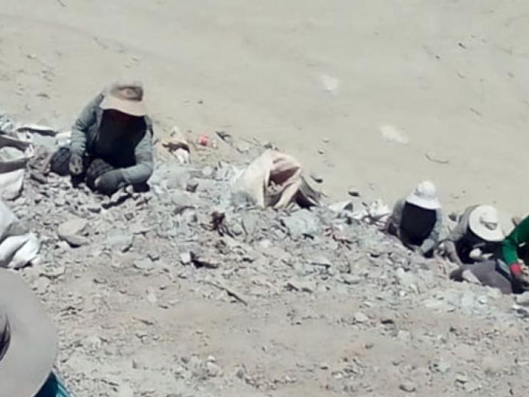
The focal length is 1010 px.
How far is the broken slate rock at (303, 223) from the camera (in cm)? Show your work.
Endpoints: (281, 223), (321, 223)
Physical size: about 24.2 cm
Apparent size = 321 - 281 = 40 px
Depth = focal length * physical size / apparent size = 1010 * 24.2 / 40 = 611.0 cm
